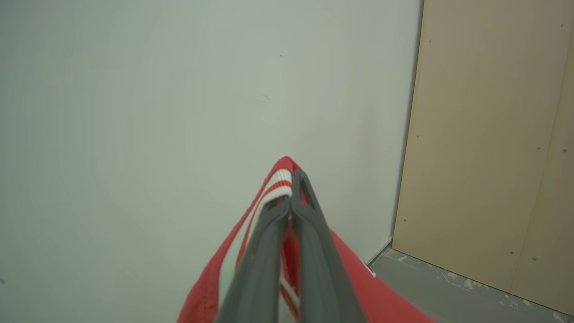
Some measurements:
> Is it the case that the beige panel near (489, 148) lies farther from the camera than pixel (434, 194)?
no
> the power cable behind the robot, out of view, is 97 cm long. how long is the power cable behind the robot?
the power cable is 97 cm long.
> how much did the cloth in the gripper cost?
can't tell from the photo
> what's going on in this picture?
a gripper is pinching a red cloth with white and other coloured stripes, in front of a pale wall with tan boards off to the right.
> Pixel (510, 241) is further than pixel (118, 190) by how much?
roughly 46.6 centimeters
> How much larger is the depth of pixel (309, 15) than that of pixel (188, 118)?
roughly 12.2 centimeters
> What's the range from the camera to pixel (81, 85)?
roughly 22.3 centimeters
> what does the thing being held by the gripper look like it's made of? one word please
fabric
